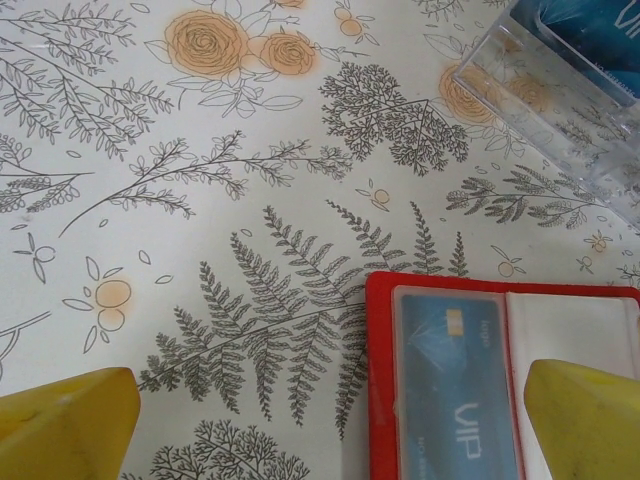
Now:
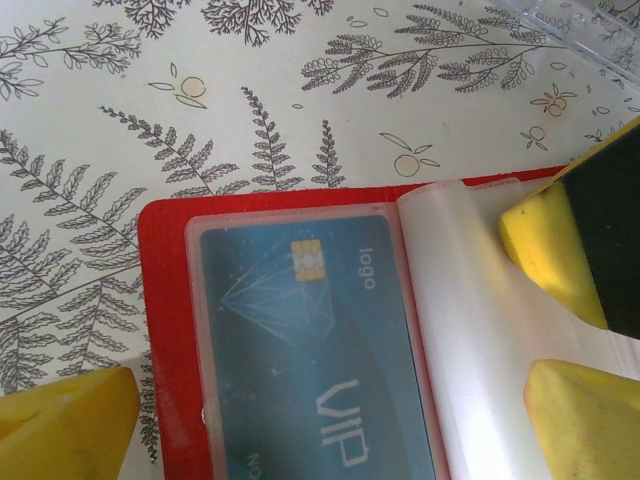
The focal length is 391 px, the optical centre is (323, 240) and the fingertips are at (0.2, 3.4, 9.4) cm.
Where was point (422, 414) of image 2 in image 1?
[511, 435]
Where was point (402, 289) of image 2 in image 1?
[503, 351]
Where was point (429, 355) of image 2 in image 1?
[517, 398]
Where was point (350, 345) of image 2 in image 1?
[474, 380]
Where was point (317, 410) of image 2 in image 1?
[455, 418]
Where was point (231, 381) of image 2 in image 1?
[411, 389]
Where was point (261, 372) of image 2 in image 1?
[427, 387]
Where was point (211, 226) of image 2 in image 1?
[406, 293]
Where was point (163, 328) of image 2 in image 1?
[376, 350]
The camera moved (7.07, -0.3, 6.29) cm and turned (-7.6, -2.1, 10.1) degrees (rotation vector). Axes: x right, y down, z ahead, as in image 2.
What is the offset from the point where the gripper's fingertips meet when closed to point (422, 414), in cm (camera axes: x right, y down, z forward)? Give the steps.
Match in image 1: (511, 435)
Lens distortion: small
Without the rotation = (511, 435) rotated by (7.6, 2.1, -10.1) degrees = (545, 342)
Shift in x = 545 - 422 = 123 px
Pixels from centre = 545 - 323 = 222 px
Depth = (focal length × move right - pixels from centre × move ahead) / shift = (391 × 7.07 - 222 × 6.29) / 123 = (2764.37 - 1396.38) / 123 = 1367.99 / 123 = 11.1 cm
Right of the camera = (x - centre x) × depth / focal length = (422 - 323) × 11.1 / 391 = 2.8 cm
Down from the camera = (y - centre y) × depth / focal length = (414 - 240) × 11.1 / 391 = 4.9 cm
Offset = (right, down, depth) - fingertips = (2.8, 4.9, 11.1) - (0.2, 3.4, 9.4) = (2.6, 1.5, 1.7) cm
Between the fingers? no
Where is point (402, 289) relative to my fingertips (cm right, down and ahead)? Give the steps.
Match in image 1: (503, 351)
Lens distortion: small
Without the rotation = (503, 351) rotated by (7.6, 2.1, -10.1) degrees = (528, 264)
Shift in x = 528 - 402 = 126 px
Pixels from centre = 528 - 323 = 205 px
Depth = (focal length × move right - pixels from centre × move ahead) / shift = (391 × 7.07 - 205 × 6.29) / 126 = (2764.37 - 1289.45) / 126 = 1474.92 / 126 = 11.7 cm
Right of the camera = (x - centre x) × depth / focal length = (402 - 323) × 11.7 / 391 = 2.4 cm
Down from the camera = (y - centre y) × depth / focal length = (289 - 240) × 11.7 / 391 = 1.5 cm
Offset = (right, down, depth) - fingertips = (2.4, 1.5, 11.7) - (0.2, 3.4, 9.4) = (2.2, -1.9, 2.3) cm
Between the fingers? no
